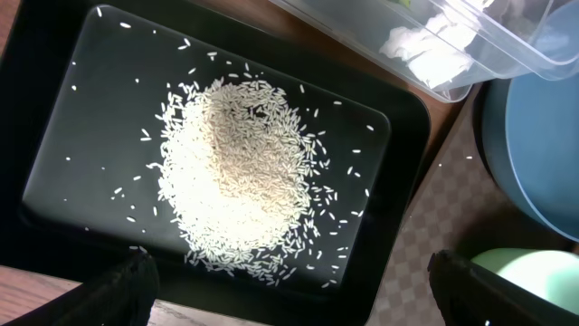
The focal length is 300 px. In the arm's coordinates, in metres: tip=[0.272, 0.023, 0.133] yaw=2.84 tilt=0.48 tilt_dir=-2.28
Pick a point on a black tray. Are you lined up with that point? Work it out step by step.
Black tray: pixel (71, 256)
Where the gripper would land: (254, 203)
Offset right in the picture ≈ -0.127 m
Offset up in the picture ≈ -0.033 m
Picture right, in the arm's axes = (cos(yaw), sin(yaw)) = (cos(2.84), sin(2.84)) = (-0.955, 0.297)
Picture up, in the arm's axes = (-sin(yaw), cos(yaw)) = (-0.297, -0.955)
Move = offset right × picture right + offset up × picture up = -0.127 × (-0.955, 0.297) + (-0.033) × (-0.297, -0.955) = (0.131, -0.006) m
Target = tip + move = (0.272, 0.023) + (0.131, -0.006) = (0.403, 0.017) m
Distance to move = √(0.131² + (-0.006)²) = 0.131 m
Lined up (within 0.02 m)? 0.131 ≥ 0.02, so no
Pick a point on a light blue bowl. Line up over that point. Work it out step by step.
Light blue bowl: pixel (531, 105)
Where the gripper would land: (254, 203)
Offset right in the picture ≈ 0.257 m
Offset up in the picture ≈ 0.088 m
Picture right, in the arm's axes = (cos(yaw), sin(yaw)) = (cos(2.84), sin(2.84)) = (-0.955, 0.297)
Picture up, in the arm's axes = (-sin(yaw), cos(yaw)) = (-0.297, -0.955)
Move = offset right × picture right + offset up × picture up = 0.257 × (-0.955, 0.297) + 0.088 × (-0.297, -0.955) = (-0.272, -0.008) m
Target = tip + move = (0.272, 0.023) + (-0.272, -0.008) = (0.000, 0.015) m
Distance to move = √((-0.272)² + (-0.008)²) = 0.272 m
Lined up to begin with (within 0.02 m)? 0.272 ≥ 0.02, so no
